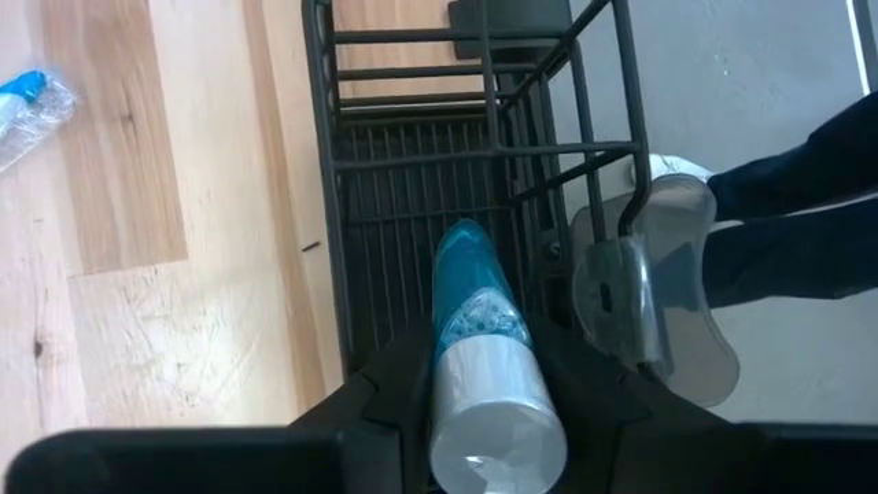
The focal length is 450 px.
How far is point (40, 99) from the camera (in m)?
0.166
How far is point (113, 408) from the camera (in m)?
0.166
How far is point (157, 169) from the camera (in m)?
0.174
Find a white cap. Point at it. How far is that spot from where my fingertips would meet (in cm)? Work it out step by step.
Where the fingertips would meet: at (483, 329), depth: about 11.0 cm
White cap: at (498, 448), depth: about 7.1 cm
Forward = object depth - fingertip depth = 7.1 - 11.0 = -3.9 cm
Right of the fingertips: about -0.1 cm
Down from the fingertips: about 1.2 cm
Total distance = sqrt(forward^2 + right^2 + down^2) = sqrt((-3.9)^2 + (-0.1)^2 + 1.2^2) = 4.1 cm
